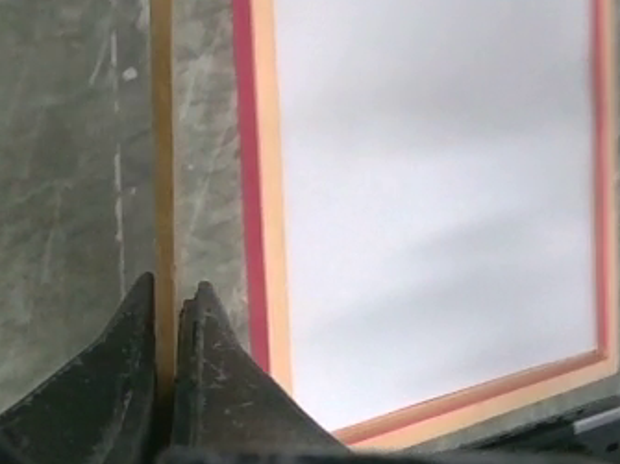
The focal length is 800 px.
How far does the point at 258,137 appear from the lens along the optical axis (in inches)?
17.33

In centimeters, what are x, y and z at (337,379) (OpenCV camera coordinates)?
(1.6, 9.2, 51.0)

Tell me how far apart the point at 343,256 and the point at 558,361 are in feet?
0.774

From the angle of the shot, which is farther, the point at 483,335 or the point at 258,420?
the point at 483,335

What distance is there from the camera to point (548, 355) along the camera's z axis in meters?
0.640

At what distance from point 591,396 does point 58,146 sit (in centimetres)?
49.0

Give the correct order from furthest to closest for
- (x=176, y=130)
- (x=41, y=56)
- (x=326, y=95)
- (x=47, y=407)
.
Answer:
(x=326, y=95) → (x=176, y=130) → (x=41, y=56) → (x=47, y=407)

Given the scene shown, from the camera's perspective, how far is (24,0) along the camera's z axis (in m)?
0.369

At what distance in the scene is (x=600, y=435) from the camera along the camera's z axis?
68.0 centimetres

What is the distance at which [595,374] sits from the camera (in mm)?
650

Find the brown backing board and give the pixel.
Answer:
(160, 28)

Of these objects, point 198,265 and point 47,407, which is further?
point 198,265

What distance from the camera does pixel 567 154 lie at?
2.091 feet

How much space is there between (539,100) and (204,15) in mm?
291

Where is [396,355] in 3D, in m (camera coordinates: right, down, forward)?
(0.055, 0.081, 0.540)

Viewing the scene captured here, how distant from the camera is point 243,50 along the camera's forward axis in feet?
1.440

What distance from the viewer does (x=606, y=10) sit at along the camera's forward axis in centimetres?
64.0

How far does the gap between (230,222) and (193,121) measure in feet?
0.202
